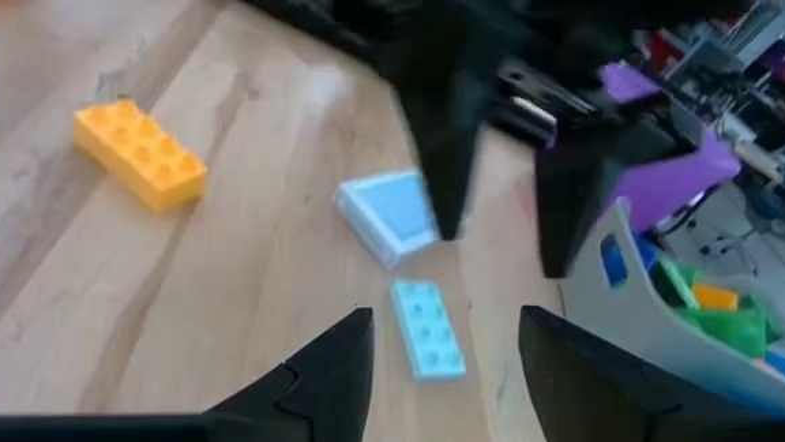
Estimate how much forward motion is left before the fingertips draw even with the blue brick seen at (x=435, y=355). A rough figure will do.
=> 13 centimeters
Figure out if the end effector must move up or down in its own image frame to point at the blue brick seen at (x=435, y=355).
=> down
